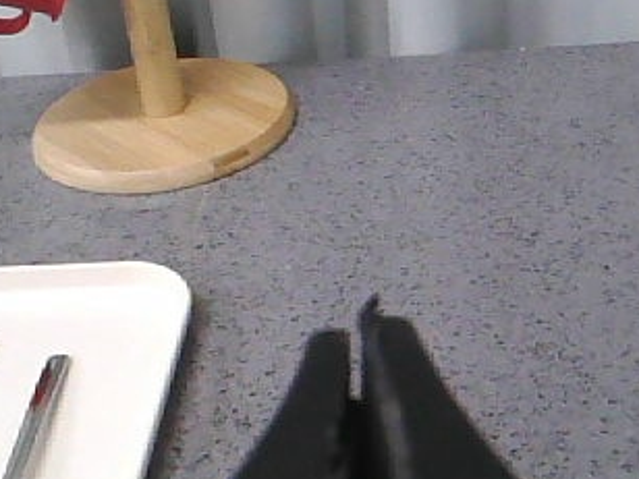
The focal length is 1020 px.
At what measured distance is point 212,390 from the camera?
1.348 ft

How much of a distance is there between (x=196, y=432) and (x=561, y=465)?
133 mm

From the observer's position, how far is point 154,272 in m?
0.455

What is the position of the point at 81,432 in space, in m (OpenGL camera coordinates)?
(-0.089, -0.071, -0.397)

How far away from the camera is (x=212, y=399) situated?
40.8 cm

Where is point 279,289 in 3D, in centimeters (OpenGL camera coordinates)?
(-1.8, -2.2, -46.1)

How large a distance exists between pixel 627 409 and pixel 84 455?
0.199 m

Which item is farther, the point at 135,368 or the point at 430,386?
the point at 135,368

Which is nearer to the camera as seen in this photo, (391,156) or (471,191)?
(471,191)

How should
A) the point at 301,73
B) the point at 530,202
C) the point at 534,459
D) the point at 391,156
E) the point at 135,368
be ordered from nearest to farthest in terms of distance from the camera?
the point at 534,459 < the point at 135,368 < the point at 530,202 < the point at 391,156 < the point at 301,73

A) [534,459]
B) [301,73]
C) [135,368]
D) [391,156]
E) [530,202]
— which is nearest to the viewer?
[534,459]

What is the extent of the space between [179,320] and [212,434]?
58 millimetres

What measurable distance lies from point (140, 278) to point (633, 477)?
0.723 feet

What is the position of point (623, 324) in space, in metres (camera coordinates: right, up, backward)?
(0.124, -0.034, -0.420)

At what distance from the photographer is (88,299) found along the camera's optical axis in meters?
0.460

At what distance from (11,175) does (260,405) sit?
240 mm

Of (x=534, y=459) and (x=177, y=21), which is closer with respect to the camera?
(x=534, y=459)

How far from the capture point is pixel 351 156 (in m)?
0.551

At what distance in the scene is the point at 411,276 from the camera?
1.507ft

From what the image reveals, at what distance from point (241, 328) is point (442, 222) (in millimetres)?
115

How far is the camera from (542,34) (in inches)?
25.66

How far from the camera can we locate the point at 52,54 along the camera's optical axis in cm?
67.2

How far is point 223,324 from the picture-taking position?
1.456 ft
